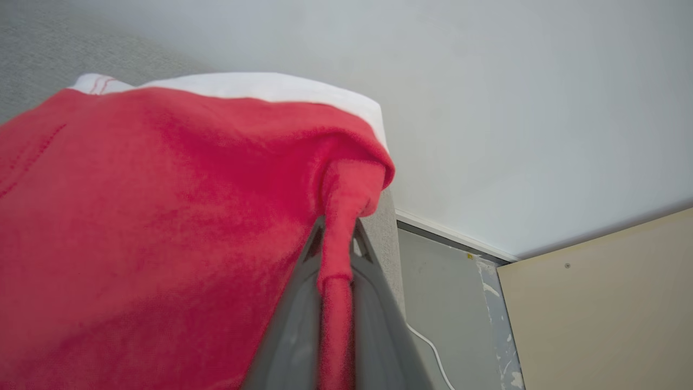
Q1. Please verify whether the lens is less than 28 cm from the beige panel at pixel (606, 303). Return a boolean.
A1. False

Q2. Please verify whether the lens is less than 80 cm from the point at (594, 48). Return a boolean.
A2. True

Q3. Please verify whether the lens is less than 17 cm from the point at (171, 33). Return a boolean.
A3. False

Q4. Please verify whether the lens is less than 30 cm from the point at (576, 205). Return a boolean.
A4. False

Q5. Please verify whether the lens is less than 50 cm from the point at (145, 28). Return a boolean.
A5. True

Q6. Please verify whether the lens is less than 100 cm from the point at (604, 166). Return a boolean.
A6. True

